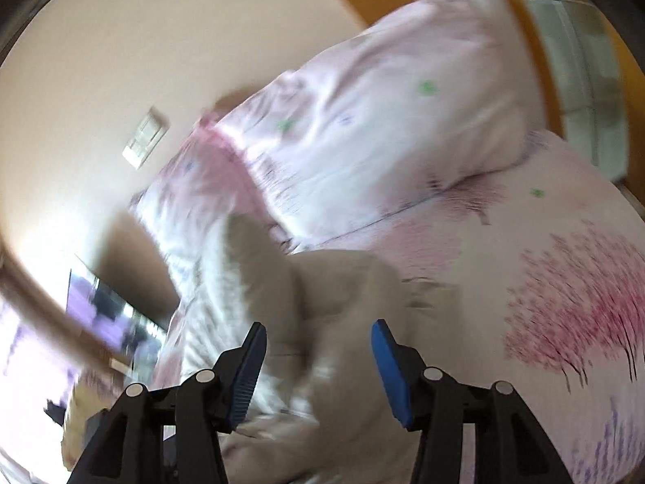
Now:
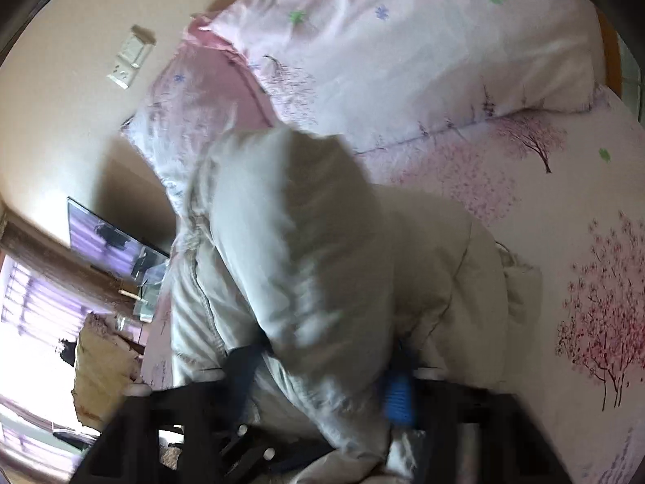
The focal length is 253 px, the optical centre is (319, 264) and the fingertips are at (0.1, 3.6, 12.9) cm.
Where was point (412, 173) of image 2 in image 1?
[375, 248]
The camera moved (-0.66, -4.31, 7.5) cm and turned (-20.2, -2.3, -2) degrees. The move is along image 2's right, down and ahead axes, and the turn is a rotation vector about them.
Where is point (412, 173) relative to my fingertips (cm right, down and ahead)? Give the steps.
In image 1: (375, 248)
Lens distortion: too large to triangulate
Depth ~ 29.8 cm
Right of the camera ~ 12.2 cm
Down from the camera ~ -11.9 cm
From the fingertips = (right, down, depth) - fingertips = (12.2, -11.9, 29.8) - (0.1, 3.6, 12.9) = (12.1, -15.5, 16.9) cm
Between the fingers? no
